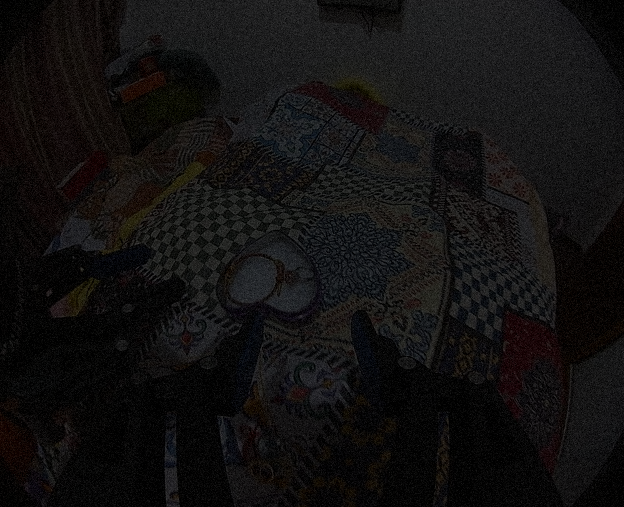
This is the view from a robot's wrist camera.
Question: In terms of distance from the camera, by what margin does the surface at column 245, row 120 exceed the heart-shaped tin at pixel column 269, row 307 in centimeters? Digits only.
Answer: 29.3

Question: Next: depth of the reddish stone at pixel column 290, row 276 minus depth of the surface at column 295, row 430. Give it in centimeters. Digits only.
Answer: 9.3

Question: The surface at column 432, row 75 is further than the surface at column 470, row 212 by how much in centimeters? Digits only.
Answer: 48.5

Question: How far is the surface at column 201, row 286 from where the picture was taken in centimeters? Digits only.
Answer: 25.6

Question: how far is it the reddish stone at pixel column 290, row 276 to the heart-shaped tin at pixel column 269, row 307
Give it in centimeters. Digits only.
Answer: 4.0

